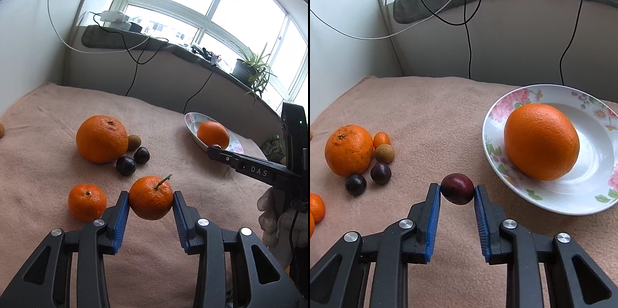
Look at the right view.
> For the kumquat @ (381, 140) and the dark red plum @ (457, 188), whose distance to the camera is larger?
kumquat
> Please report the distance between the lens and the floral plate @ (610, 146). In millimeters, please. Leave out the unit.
151
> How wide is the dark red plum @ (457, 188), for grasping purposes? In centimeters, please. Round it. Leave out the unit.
2
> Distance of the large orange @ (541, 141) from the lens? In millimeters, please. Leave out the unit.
128
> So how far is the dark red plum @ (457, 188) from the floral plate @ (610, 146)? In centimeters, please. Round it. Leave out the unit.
18
